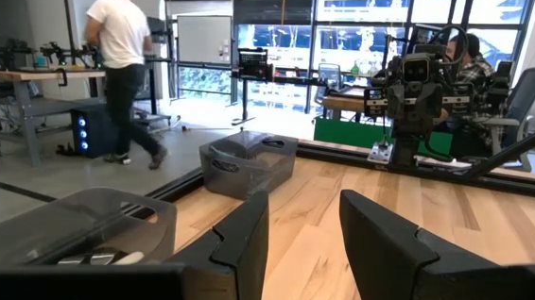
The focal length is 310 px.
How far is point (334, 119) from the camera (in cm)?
197.1
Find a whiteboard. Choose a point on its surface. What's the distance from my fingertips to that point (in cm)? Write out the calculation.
Where the fingertips would meet: at (304, 204), depth ≈ 11.0 cm
Whiteboard: at (204, 30), depth ≈ 492.2 cm
Forward = object depth - fingertip depth = 492.2 - 11.0 = 481.2 cm
Right of the fingertips ≈ -116.3 cm
Down from the fingertips ≈ -196.4 cm
Total distance = √(forward² + right² + down²) = √(481.2² + (-116.3)² + (-196.4)²) = 532.6 cm
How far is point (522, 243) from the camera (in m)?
0.453
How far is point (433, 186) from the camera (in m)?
0.651
